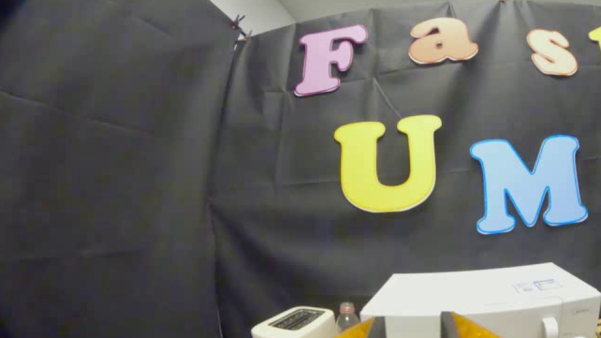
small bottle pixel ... (346,315)
